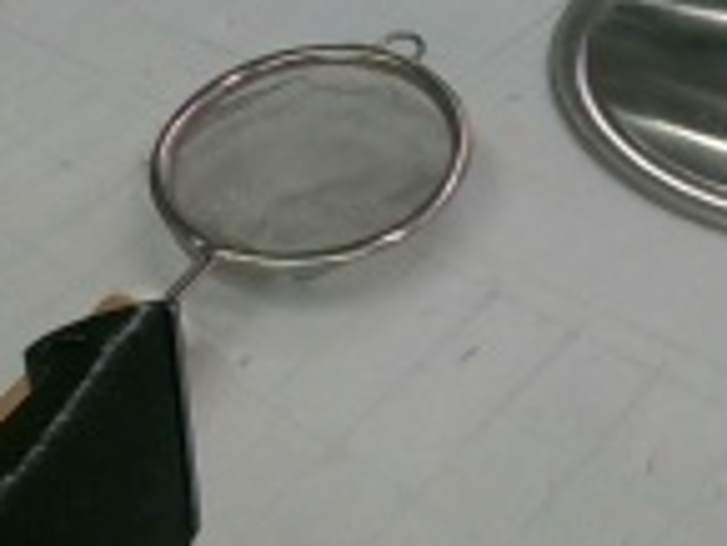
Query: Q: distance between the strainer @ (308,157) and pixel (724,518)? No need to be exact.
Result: around 0.14 metres
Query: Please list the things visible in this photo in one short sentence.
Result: A round mesh strainer, part of a shiny round metal object, and a dark gripper are visible above a pale surface.
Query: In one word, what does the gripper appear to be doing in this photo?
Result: Holding
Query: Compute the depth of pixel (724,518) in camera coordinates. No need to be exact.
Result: around 0.17 metres
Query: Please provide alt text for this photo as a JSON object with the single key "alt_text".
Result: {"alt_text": "A round wire-mesh strainer at the tip of a dark gripper over a pale surface, with part of a shiny round metal object at the upper right."}
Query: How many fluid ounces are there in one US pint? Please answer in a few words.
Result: 16 US fluid ounces
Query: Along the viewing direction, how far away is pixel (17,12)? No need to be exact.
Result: around 0.34 metres
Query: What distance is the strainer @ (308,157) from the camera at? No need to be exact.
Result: around 0.27 metres
